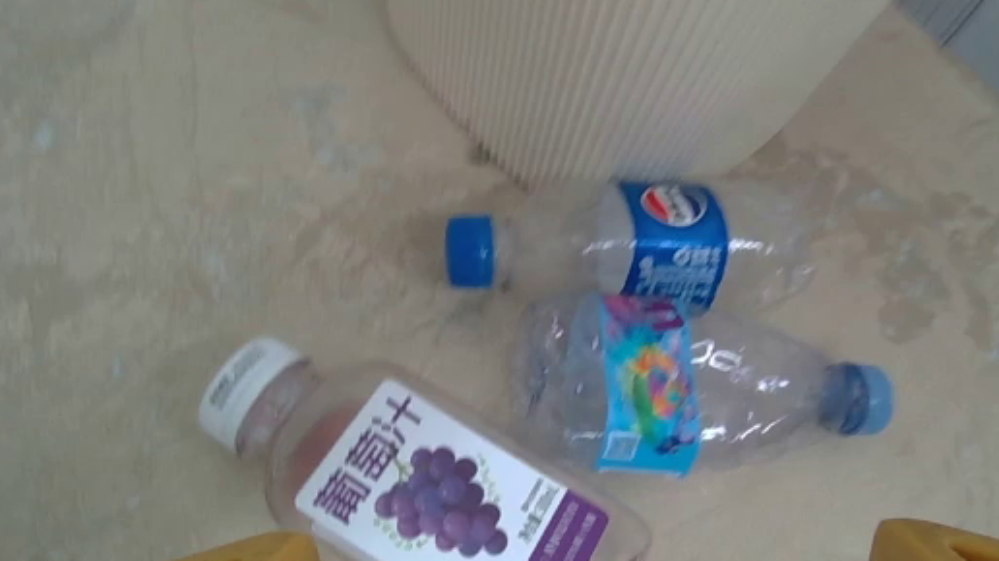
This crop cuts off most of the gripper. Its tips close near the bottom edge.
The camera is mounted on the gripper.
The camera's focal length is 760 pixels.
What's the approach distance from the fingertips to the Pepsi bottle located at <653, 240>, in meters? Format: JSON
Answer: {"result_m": 0.212}
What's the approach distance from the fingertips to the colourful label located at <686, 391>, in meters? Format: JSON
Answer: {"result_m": 0.168}
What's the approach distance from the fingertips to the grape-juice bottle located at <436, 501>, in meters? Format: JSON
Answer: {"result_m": 0.124}
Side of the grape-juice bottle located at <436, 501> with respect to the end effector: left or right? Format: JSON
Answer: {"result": "left"}
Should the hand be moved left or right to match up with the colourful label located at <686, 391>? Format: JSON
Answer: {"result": "right"}
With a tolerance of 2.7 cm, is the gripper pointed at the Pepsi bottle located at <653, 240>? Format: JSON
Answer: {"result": false}
